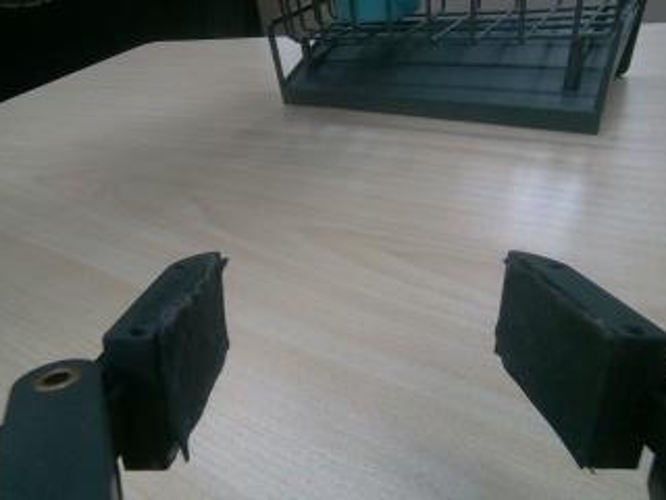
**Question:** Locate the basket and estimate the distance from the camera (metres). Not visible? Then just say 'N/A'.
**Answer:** x=454, y=88, 0.292 m

